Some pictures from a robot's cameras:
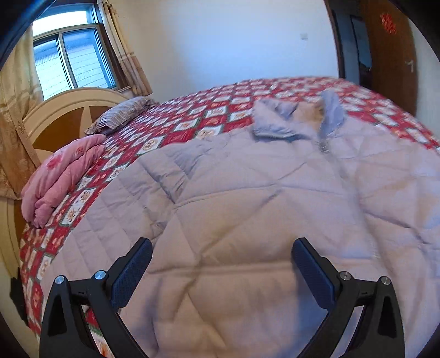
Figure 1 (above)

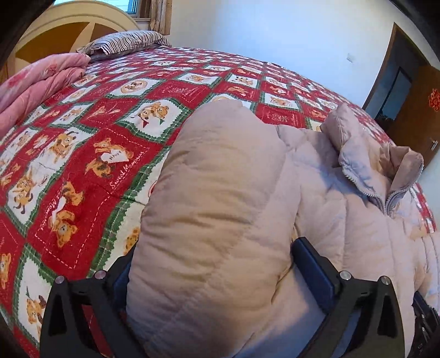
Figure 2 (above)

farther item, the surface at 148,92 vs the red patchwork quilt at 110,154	The surface at 148,92.
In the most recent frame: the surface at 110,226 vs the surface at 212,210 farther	The surface at 110,226.
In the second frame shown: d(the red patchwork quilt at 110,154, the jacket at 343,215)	22 cm.
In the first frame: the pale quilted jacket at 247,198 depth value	16 cm.
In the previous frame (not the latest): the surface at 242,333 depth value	8 cm.
